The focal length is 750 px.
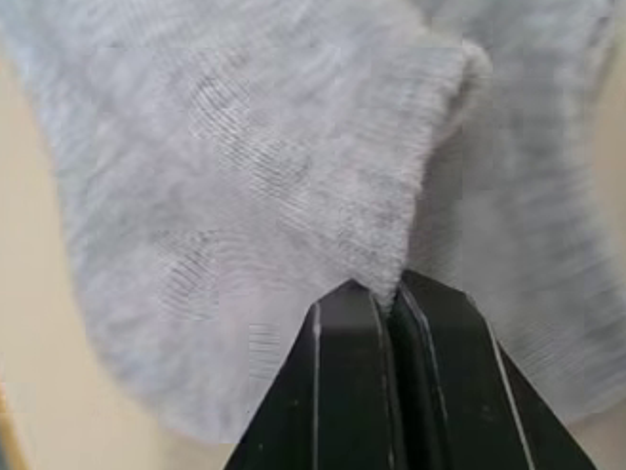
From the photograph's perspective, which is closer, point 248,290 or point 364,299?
point 364,299

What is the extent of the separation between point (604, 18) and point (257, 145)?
5.5cm

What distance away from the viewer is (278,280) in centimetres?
10.9

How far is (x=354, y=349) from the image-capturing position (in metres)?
0.072

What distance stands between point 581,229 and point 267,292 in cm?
4.7

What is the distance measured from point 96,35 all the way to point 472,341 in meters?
0.107

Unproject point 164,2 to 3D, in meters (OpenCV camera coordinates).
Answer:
(-0.027, -0.043, 0.140)

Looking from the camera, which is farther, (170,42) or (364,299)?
(170,42)

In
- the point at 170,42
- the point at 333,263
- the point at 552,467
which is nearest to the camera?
the point at 552,467

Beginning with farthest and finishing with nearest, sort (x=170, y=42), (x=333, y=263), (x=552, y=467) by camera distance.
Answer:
1. (x=170, y=42)
2. (x=333, y=263)
3. (x=552, y=467)

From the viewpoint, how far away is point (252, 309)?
0.393ft

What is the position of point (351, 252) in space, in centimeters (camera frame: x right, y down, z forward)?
(0.5, 0.2, 9.1)

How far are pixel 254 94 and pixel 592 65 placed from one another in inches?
1.99

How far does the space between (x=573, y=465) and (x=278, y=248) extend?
0.055 metres

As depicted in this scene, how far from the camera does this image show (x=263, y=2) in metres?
0.127

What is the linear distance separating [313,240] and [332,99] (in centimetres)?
2.1

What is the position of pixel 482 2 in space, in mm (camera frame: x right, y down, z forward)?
(28, -38, 122)

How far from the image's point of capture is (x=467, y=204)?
0.107m

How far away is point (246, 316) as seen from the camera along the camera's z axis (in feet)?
0.398

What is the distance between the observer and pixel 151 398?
0.459 feet

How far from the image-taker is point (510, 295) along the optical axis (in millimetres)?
105

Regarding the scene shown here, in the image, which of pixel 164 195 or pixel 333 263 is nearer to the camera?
pixel 333 263

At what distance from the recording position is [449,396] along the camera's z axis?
0.215 feet
